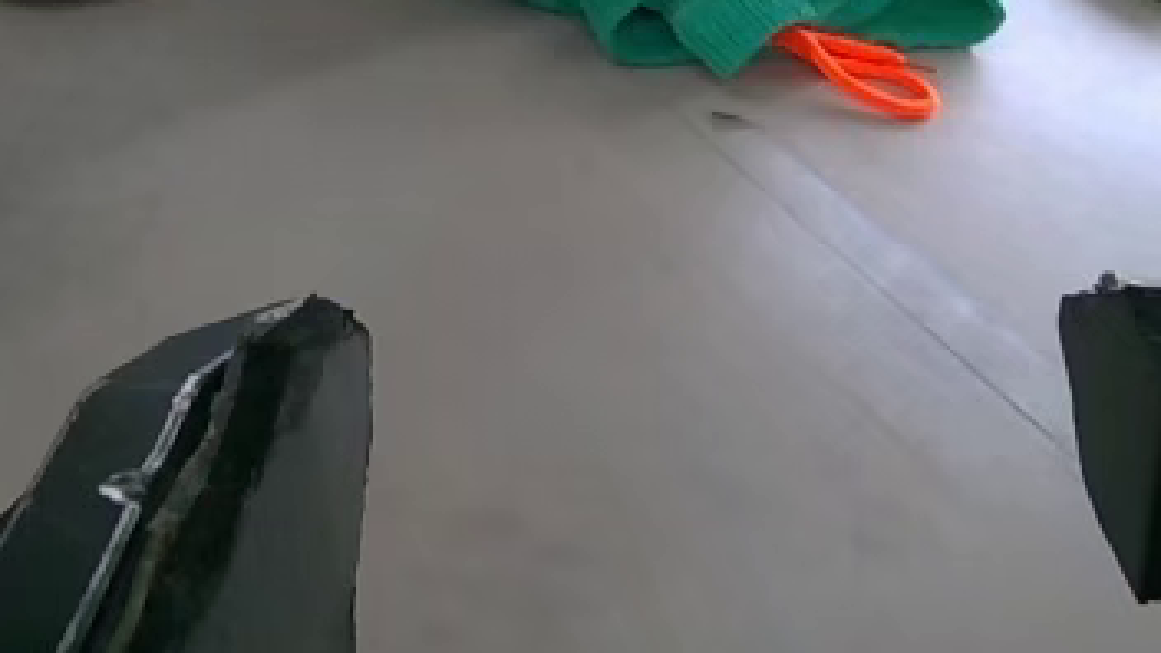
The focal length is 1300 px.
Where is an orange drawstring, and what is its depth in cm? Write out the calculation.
Location: (865, 74)
Edges: (787, 31), (938, 106)
Size in the image = √((938 − 787)² + (106 − 31)²) = 169 px
True size ≈ 5.2 cm
Distance = focal length × true size ÷ size in the image = 1300 × 5.2 ÷ 169 = 40.0 cm
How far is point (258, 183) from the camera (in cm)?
30.7
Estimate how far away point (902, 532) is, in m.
0.257
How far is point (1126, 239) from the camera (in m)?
0.364
